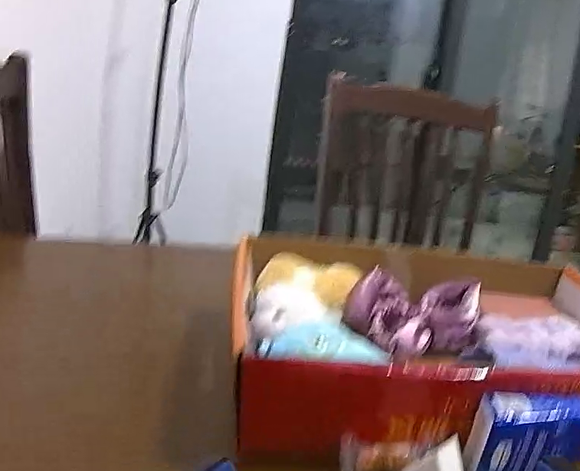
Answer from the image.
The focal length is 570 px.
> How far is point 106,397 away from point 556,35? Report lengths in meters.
approx 2.229 meters
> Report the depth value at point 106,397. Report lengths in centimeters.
I'd say 36.8 centimeters.
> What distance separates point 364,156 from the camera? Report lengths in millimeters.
1607 millimeters, roughly.
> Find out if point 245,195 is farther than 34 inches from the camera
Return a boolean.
true
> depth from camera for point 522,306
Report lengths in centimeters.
Maybe 52.4 centimeters.
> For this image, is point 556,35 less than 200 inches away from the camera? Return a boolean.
true
